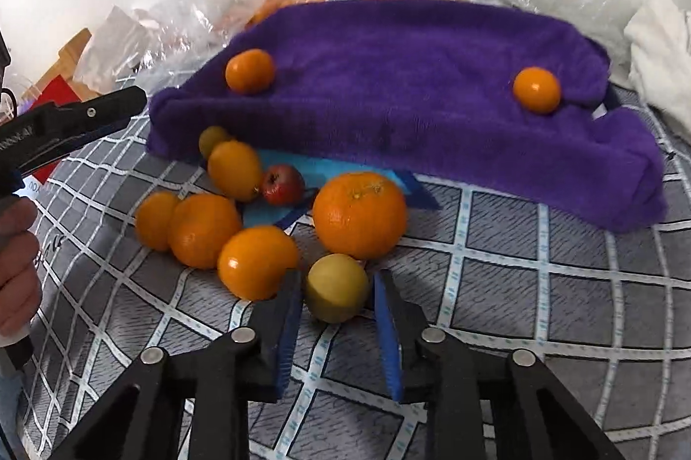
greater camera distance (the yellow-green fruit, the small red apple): The small red apple.
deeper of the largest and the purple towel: The purple towel.
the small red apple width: 23 millimeters.
